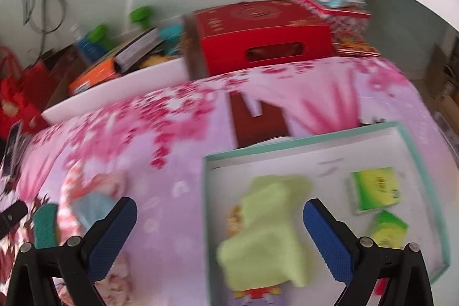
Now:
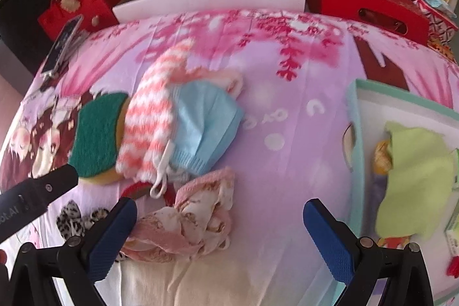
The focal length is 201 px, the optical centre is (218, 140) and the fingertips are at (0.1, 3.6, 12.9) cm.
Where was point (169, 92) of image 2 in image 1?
[73, 207]
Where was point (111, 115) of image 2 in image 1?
[50, 221]
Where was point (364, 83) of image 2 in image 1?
[218, 155]
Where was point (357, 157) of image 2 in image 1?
[204, 229]
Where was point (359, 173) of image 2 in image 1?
[204, 243]
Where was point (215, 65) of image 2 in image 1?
[109, 167]
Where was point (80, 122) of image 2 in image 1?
[35, 224]
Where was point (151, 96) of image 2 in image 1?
[64, 211]
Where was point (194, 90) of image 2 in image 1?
[87, 202]
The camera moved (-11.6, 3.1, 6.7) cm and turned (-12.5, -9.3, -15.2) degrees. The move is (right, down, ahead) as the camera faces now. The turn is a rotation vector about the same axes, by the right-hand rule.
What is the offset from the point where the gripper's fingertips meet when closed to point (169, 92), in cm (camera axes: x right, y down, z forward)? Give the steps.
Same point in image 1: (73, 207)
Lens distortion: too large to triangulate
Depth ≈ 15.7 cm
Right of the camera ≈ -3.9 cm
Down from the camera ≈ -3.9 cm
Offset = (right, down, depth) - fingertips = (-3.9, -3.9, 15.7) - (0.1, 3.6, 12.9) = (-4.0, -7.5, 2.8) cm
Between the fingers? no
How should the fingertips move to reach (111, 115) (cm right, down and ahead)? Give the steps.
Same point in image 1: (50, 221)
Lens distortion: too large to triangulate
Depth ≈ 18.4 cm
Right of the camera ≈ -10.9 cm
Down from the camera ≈ -2.6 cm
Offset = (right, down, depth) - fingertips = (-10.9, -2.6, 18.4) - (0.1, 3.6, 12.9) = (-11.0, -6.2, 5.5) cm
Between the fingers? no
